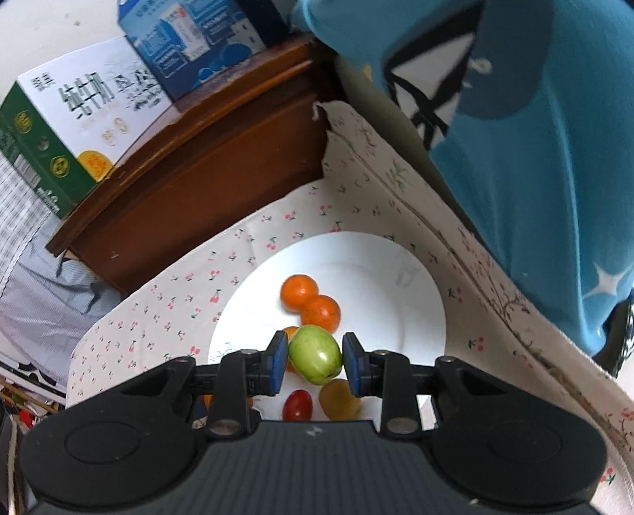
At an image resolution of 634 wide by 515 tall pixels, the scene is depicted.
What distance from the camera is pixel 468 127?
10.1cm

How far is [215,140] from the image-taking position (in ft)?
1.035

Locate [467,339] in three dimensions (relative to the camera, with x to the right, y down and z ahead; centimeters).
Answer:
(10.5, 5.6, 18.4)

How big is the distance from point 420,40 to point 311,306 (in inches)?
7.44

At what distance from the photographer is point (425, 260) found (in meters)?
0.232

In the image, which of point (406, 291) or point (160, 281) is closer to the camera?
point (406, 291)

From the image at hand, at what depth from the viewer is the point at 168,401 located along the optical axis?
0.060 meters

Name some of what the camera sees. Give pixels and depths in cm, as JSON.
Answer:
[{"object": "yellowish fruit", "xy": [340, 398], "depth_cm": 17.6}, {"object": "red cherry tomato", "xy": [297, 405], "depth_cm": 18.8}, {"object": "green fruit", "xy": [315, 354], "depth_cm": 13.4}]

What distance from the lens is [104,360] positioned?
1.160 feet

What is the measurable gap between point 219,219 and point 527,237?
1.216 ft

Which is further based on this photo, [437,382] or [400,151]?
[400,151]

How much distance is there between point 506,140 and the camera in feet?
0.270

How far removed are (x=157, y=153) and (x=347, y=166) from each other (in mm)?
218

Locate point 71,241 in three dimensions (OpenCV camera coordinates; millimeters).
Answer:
(-366, -29, 337)

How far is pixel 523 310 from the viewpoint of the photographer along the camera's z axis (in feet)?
0.388

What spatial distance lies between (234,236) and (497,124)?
343mm

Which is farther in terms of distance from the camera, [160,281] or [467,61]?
[160,281]

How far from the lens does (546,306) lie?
102 millimetres
